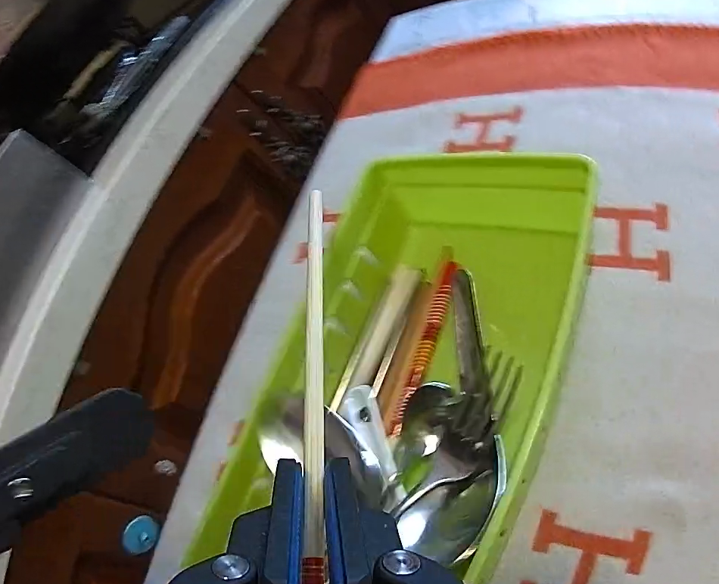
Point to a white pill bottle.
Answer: I can't find the white pill bottle in this picture.
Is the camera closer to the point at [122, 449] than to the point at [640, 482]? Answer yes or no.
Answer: Yes.
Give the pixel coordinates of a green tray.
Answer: [577, 264]
